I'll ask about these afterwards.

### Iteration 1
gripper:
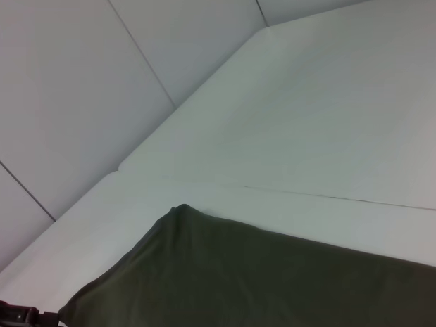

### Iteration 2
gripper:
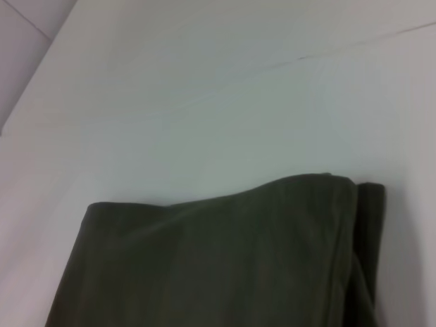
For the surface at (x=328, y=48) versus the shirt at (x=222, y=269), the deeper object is the surface at (x=328, y=48).
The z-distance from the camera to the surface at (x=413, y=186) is twenty-four centimetres.
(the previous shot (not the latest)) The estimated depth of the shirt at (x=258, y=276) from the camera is forty-seven centimetres.
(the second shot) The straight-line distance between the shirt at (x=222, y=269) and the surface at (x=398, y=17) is twenty-three centimetres.
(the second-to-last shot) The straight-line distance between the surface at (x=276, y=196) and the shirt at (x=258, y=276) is thirteen centimetres.
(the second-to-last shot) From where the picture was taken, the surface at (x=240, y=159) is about sixty-nine centimetres away.
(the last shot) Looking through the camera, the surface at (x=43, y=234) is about forty-seven centimetres away.
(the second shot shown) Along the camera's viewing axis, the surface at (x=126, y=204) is thirty-eight centimetres out.
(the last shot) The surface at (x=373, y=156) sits twenty-seven centimetres from the camera.
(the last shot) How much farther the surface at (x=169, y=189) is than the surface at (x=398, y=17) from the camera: five centimetres.
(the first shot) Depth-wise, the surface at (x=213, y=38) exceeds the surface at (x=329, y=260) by sixty-eight centimetres.
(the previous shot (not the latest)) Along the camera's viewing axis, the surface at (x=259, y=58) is one hundred three centimetres out.
